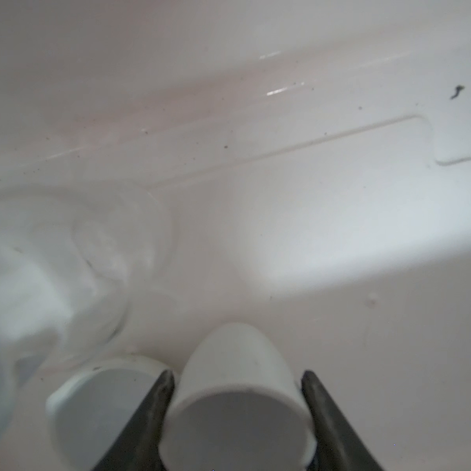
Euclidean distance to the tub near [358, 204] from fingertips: 8 centimeters
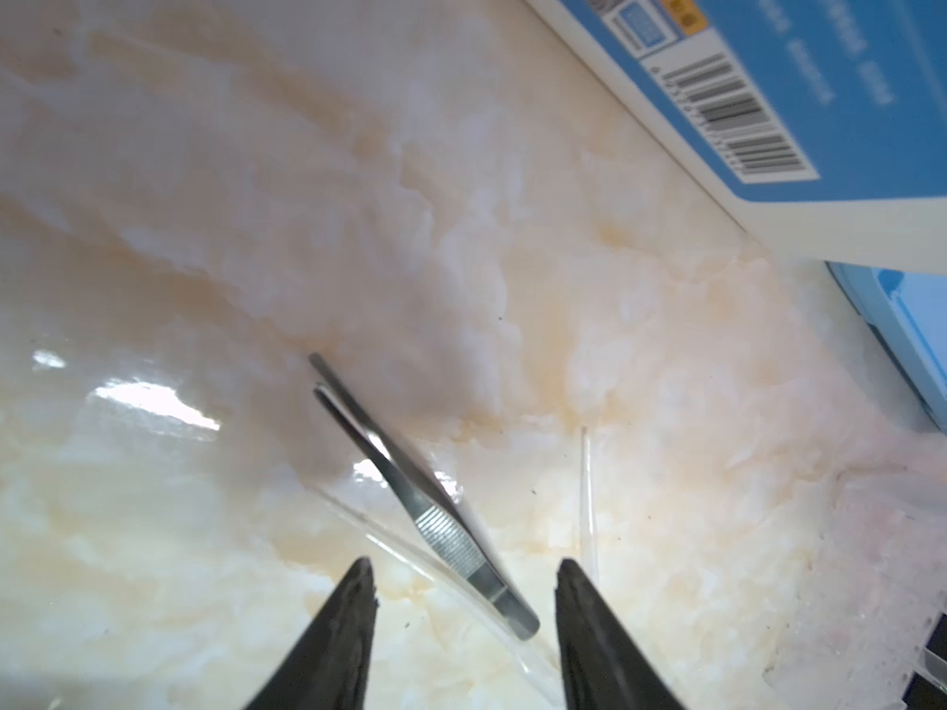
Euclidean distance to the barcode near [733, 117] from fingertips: 12 centimeters
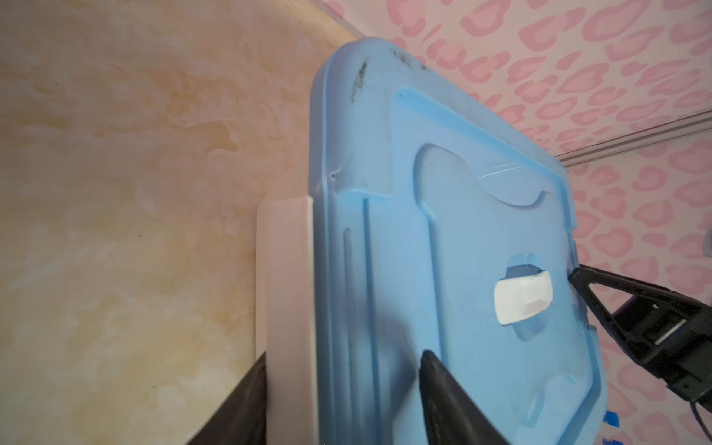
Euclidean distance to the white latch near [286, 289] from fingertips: 4 centimeters
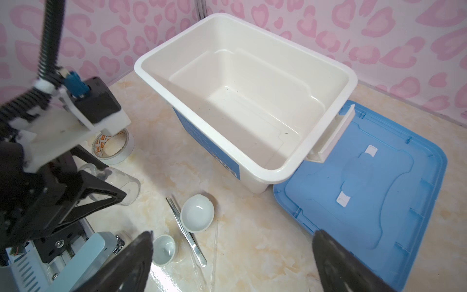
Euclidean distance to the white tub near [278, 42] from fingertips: 33 centimeters
